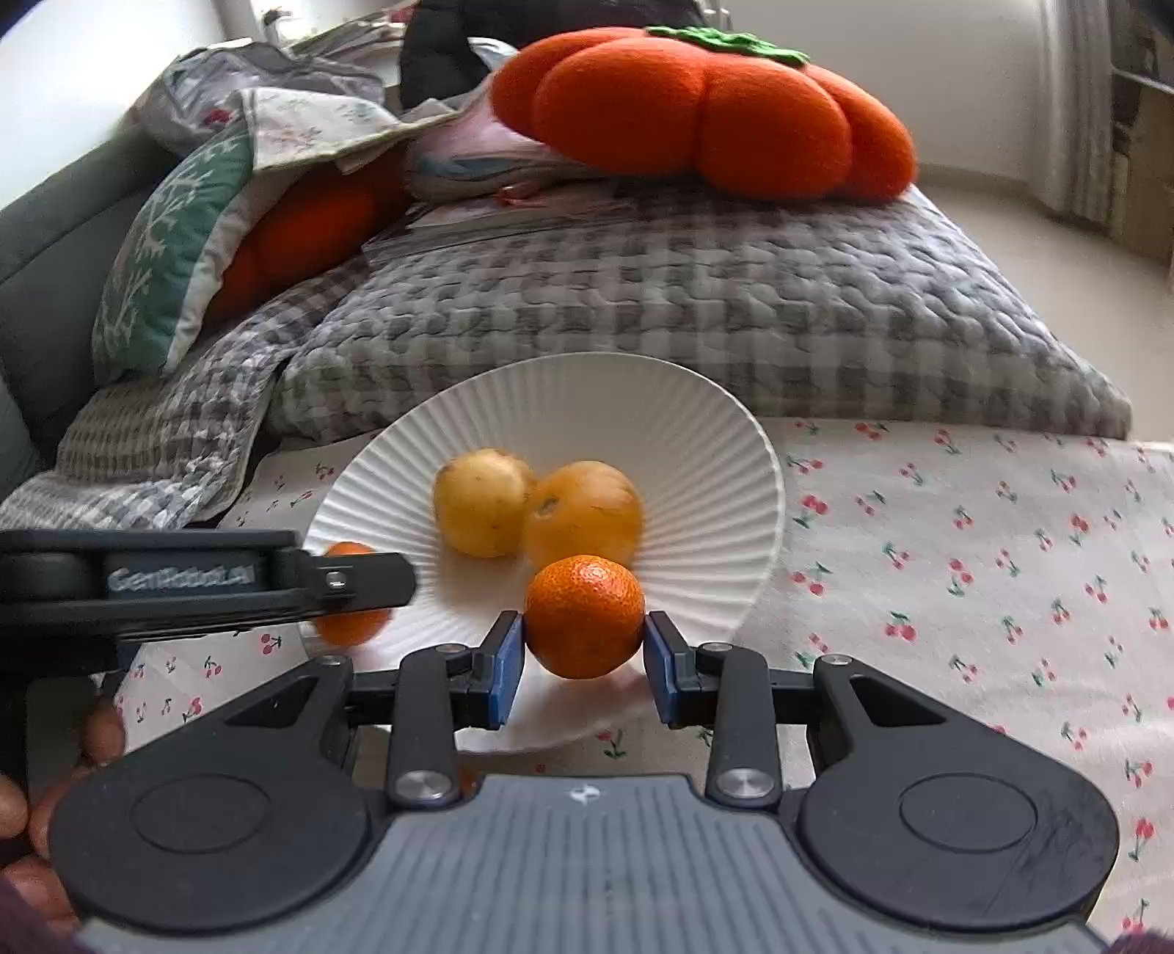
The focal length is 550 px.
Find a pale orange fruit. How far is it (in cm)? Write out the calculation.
Pixel: (584, 514)
Endpoints: (526, 517), (644, 513)
Apparent size = sqrt((644 - 526)^2 + (517 - 513)^2) = 118 px
True size: about 4.6 cm
Distance from the camera = focal length * true size / apparent size = 550 * 4.6 / 118 = 21.4 cm
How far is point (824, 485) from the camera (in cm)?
24.0
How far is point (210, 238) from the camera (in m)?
0.38
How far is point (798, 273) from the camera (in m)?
0.27
